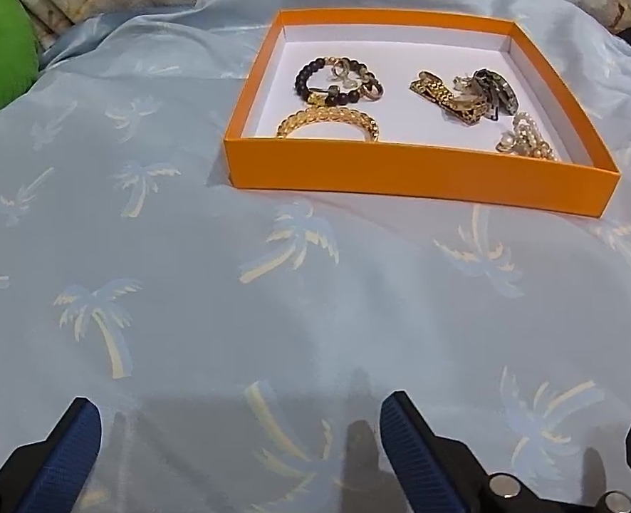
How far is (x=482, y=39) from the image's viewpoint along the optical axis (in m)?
0.327

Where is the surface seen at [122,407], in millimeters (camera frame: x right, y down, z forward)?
(-64, 52, 132)

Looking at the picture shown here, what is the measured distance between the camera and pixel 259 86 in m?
0.264

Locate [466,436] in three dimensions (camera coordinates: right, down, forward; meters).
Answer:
(0.050, 0.056, 0.127)

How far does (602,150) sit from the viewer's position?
0.202 metres

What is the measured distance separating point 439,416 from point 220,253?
0.366ft

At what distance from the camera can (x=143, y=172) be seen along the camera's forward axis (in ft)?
0.769

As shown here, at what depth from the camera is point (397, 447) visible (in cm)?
10.1

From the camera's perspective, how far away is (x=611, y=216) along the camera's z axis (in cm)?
20.4

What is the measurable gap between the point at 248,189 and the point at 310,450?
13.7cm

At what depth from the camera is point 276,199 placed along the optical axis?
21.2 centimetres

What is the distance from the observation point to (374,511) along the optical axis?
110mm

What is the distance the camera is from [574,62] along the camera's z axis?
307 mm

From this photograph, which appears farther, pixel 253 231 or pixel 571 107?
pixel 571 107

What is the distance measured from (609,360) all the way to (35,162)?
1.136 ft

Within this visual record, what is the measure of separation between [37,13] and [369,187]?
1.623ft

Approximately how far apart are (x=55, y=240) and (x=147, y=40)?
0.894 ft

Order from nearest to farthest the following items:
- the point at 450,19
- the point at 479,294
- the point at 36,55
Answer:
the point at 479,294
the point at 450,19
the point at 36,55

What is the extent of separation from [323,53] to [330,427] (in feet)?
0.958

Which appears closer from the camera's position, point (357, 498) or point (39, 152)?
point (357, 498)

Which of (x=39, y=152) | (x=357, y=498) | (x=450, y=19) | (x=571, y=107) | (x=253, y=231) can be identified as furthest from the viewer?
(x=450, y=19)

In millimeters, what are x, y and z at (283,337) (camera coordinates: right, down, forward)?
(-11, 29, 155)
